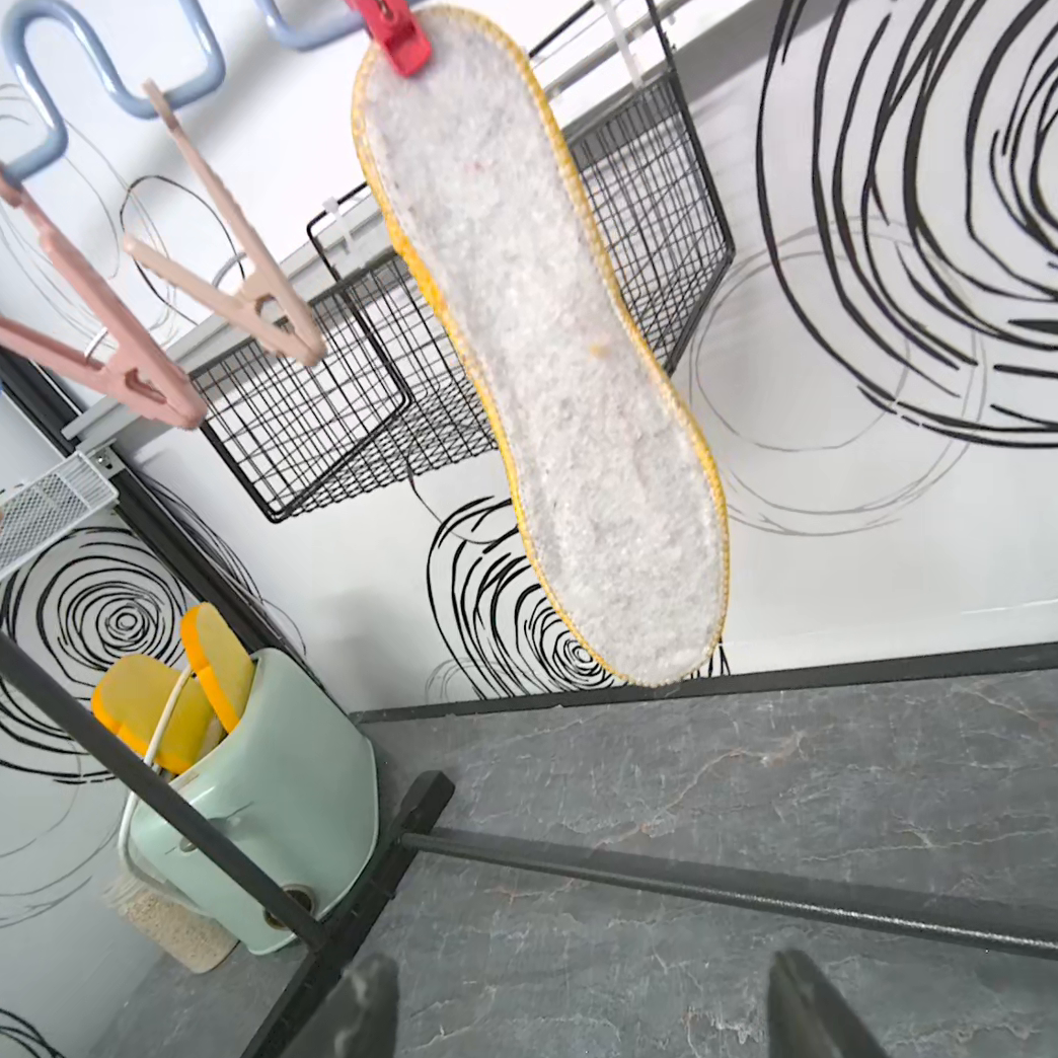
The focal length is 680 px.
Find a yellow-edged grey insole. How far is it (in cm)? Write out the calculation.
Position in the image: (465, 160)
Opposite edges: (473, 378), (628, 311)
Size in pixels = sqrt((628 - 473)^2 + (378 - 311)^2) = 169 px
Real size ≈ 5.7 cm
Distance from the camera = focal length * real size / size in pixels = 680 * 5.7 / 169 = 22.9 cm
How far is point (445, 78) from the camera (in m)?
0.202
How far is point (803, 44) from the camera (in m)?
0.334
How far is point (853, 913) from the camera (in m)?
0.352
